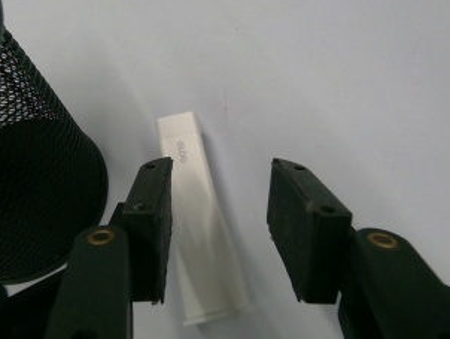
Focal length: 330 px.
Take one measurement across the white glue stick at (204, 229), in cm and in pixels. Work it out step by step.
True size: about 8.6 cm
Edge pixels: (188, 112), (217, 318)
Size in the image = sqrt((217 - 188)^2 + (318 - 112)^2) = 208 px
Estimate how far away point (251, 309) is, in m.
0.13
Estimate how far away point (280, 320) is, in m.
0.13
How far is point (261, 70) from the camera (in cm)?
18.4
